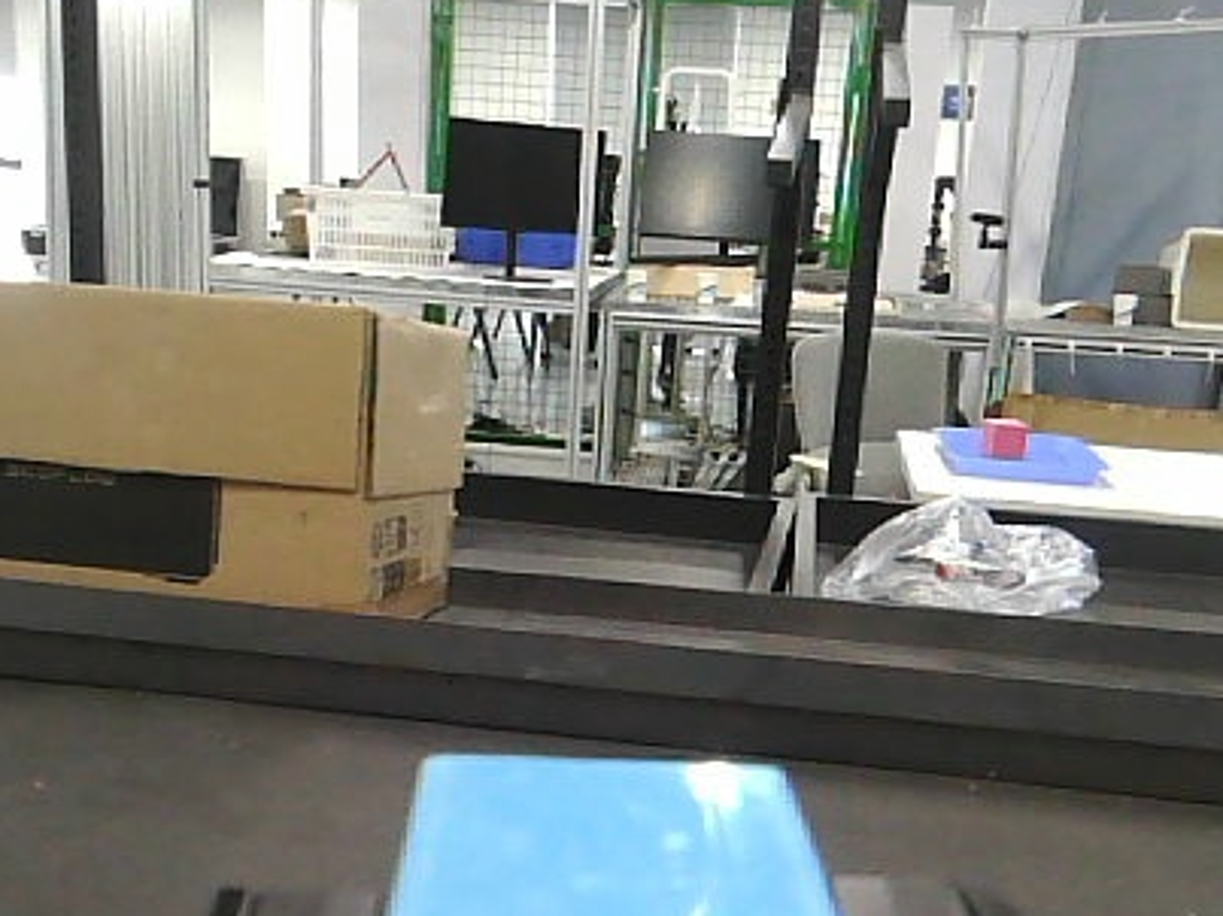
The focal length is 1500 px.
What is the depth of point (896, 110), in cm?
166.9
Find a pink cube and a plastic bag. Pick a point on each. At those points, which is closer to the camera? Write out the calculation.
Pink cube: pixel (1006, 438), depth ~ 216.8 cm
Plastic bag: pixel (939, 553), depth ~ 163.1 cm
Comparison: 163.1 < 216.8
Answer: plastic bag
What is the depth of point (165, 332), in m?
1.029
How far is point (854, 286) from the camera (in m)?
1.852
